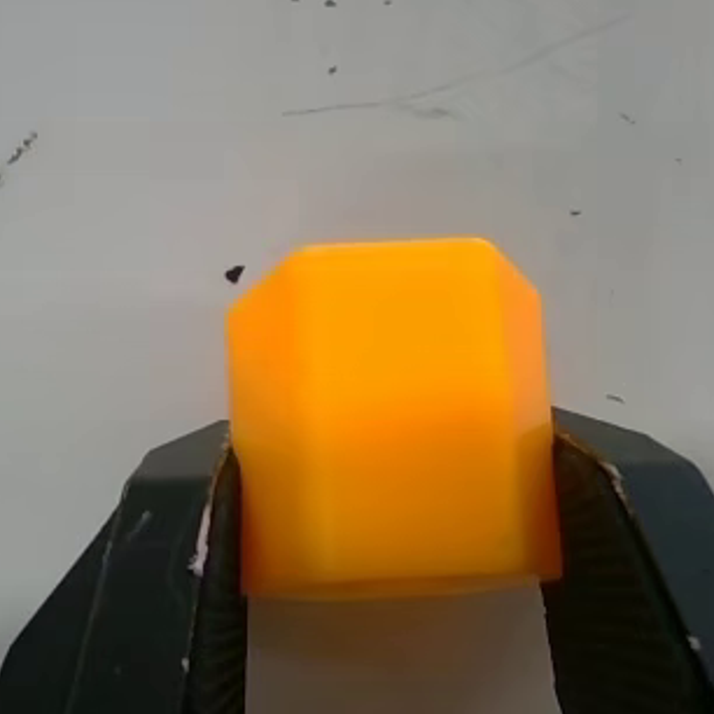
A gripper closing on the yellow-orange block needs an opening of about 3.0 cm.
